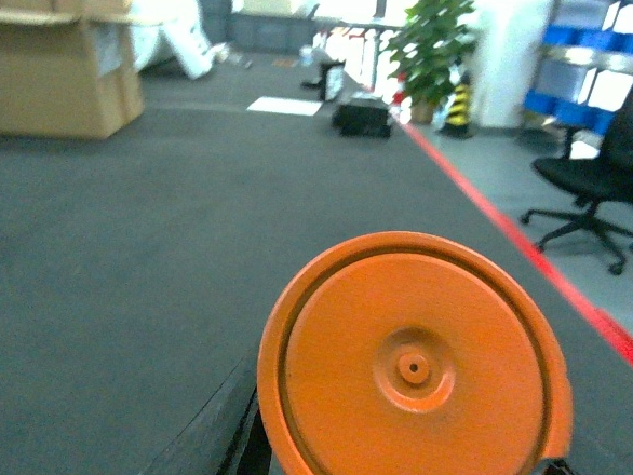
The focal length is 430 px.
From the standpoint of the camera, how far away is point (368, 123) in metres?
1.13

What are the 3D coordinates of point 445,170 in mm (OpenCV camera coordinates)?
(287, -150, 966)

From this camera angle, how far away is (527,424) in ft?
0.21

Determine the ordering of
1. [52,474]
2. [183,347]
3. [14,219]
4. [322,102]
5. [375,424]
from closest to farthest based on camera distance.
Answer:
[375,424], [52,474], [183,347], [14,219], [322,102]

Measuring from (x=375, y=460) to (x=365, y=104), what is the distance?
1127 millimetres

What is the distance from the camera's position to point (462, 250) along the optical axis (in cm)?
7.0

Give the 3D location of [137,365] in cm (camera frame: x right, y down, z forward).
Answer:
(-17.0, 12.2, 41.1)

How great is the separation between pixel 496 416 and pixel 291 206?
0.70 m

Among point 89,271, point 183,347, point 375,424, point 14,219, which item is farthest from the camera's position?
point 14,219

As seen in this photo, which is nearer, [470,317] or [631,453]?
[470,317]

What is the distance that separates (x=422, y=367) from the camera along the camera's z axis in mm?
67

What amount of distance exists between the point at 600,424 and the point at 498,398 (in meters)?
0.42

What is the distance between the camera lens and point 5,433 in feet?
1.12

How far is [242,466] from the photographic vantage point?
6.7cm

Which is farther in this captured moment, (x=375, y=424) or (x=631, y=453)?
(x=631, y=453)

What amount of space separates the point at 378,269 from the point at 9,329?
50.3 centimetres

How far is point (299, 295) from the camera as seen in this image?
0.07 meters

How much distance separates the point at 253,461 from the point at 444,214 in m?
0.74

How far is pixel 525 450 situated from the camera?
0.209 ft

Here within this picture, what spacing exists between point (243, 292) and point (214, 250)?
0.11 meters

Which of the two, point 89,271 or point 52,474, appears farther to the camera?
point 89,271

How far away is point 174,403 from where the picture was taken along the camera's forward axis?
37.5cm

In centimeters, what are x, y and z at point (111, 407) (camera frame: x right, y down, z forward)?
(-17.4, 14.5, 36.7)
